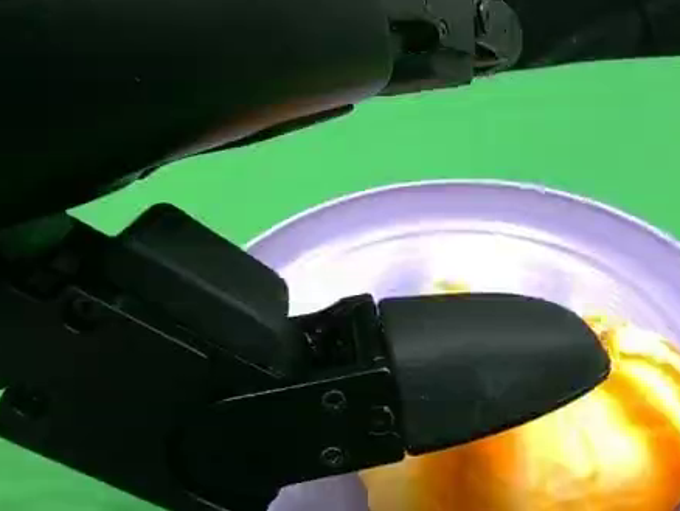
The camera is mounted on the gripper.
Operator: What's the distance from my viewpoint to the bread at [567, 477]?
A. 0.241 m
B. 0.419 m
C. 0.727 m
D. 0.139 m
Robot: D
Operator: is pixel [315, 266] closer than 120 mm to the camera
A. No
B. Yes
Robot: A
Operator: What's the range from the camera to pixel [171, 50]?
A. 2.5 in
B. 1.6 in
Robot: A
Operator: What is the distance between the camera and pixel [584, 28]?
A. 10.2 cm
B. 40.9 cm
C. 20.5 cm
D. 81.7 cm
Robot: D
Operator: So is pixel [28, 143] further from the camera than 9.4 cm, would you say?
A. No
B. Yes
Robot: A
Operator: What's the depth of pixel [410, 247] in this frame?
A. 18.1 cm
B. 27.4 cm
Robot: B
